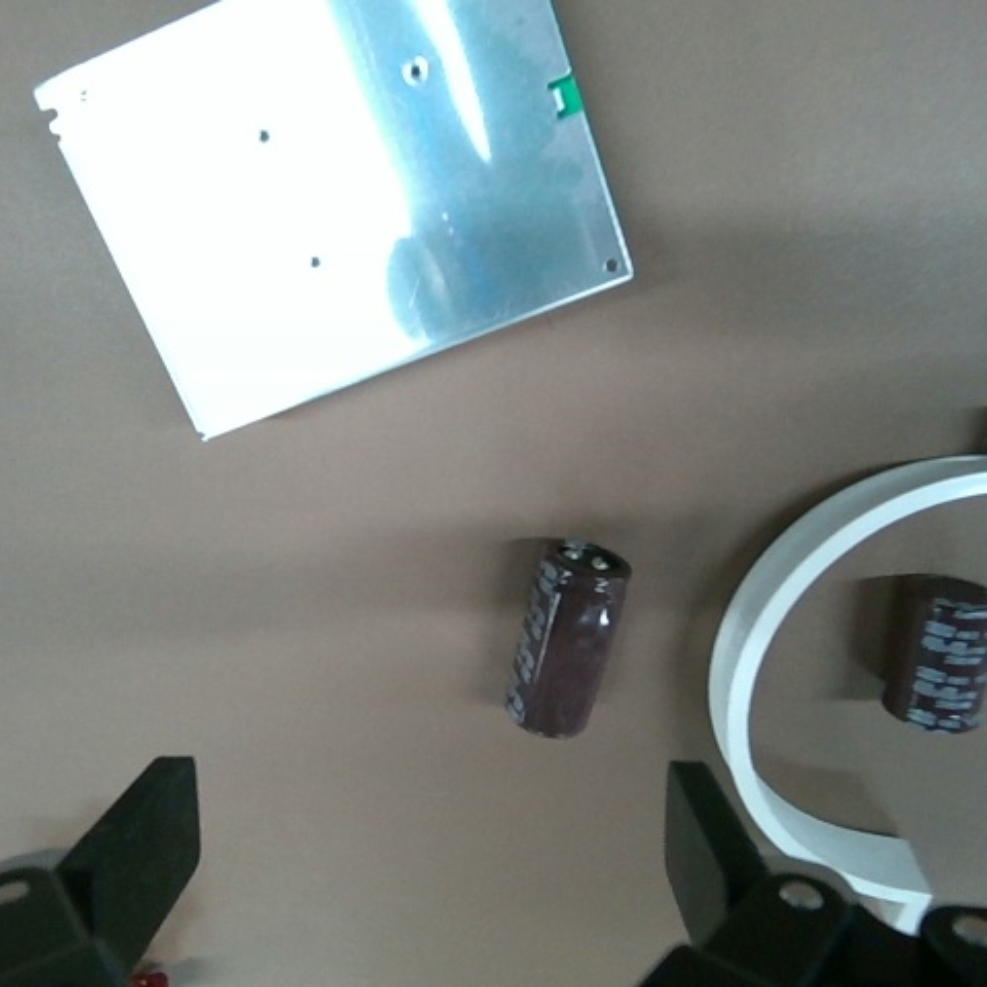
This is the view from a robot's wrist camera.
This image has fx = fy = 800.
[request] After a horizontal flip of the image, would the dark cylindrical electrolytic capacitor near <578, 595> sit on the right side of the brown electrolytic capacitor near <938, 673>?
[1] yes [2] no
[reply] [1] yes
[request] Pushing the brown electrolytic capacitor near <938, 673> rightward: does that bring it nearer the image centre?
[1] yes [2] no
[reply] [2] no
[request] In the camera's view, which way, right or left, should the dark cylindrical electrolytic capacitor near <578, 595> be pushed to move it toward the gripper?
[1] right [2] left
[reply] [2] left
